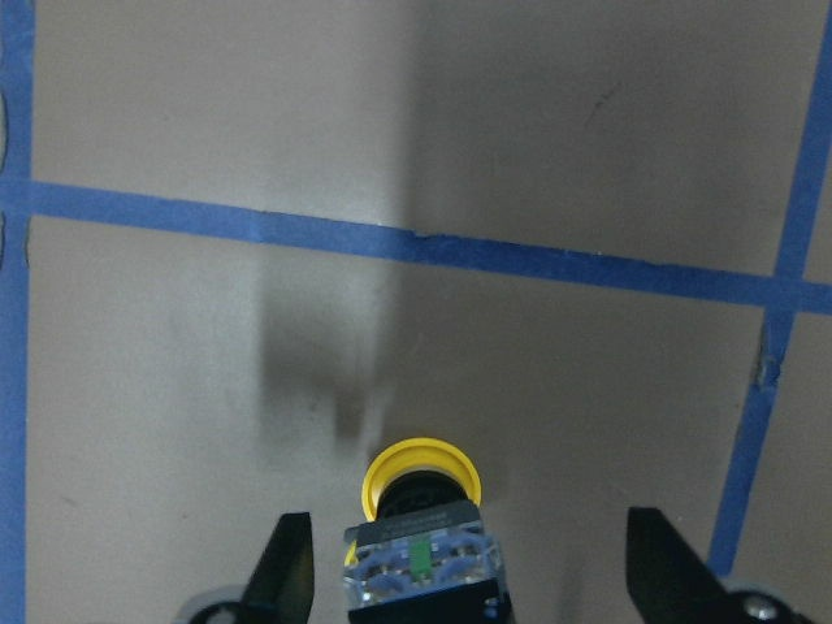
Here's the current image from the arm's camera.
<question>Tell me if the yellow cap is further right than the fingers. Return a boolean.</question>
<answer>False</answer>
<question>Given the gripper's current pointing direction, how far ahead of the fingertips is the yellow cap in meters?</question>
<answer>Approximately 0.033 meters.</answer>
